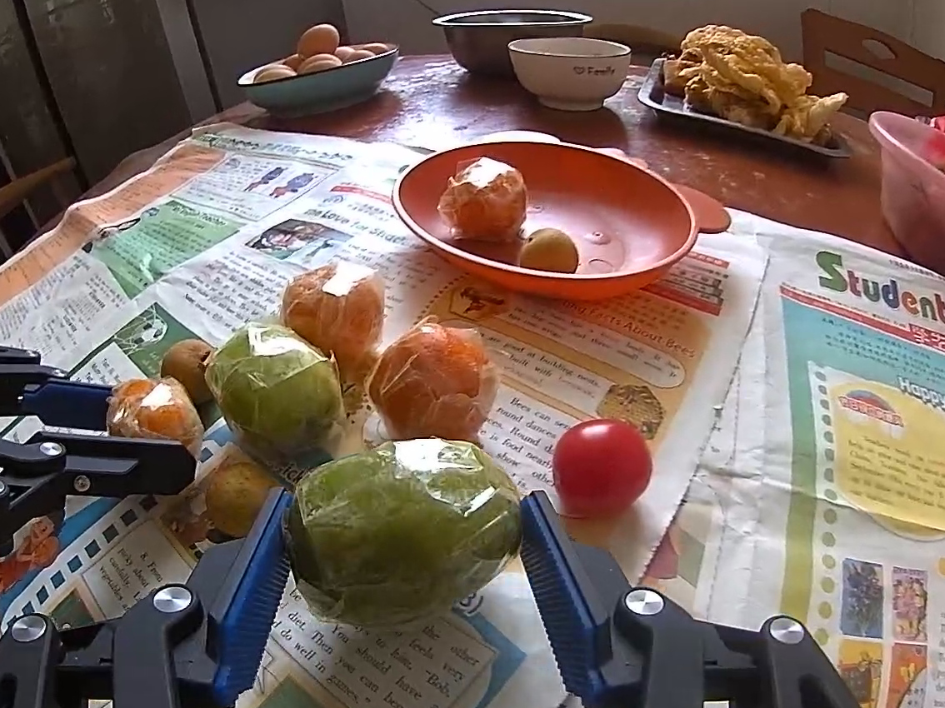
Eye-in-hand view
<question>Turning the image 90 degrees clockwise, in which half would the orange plate at (628, 222) land, top or bottom?
A: top B: bottom</question>
<answer>B</answer>
<question>Counting sideways only, which of the red tomato at (601, 459) or the green fruit at (397, 531) sits farther from the right side of the frame?
A: the red tomato B: the green fruit</question>
<answer>B</answer>
<question>Hit the orange plate at (628, 222) sideways toward the farthest side edge of the frame. Which way is that, right or left?
A: left B: right</question>
<answer>A</answer>
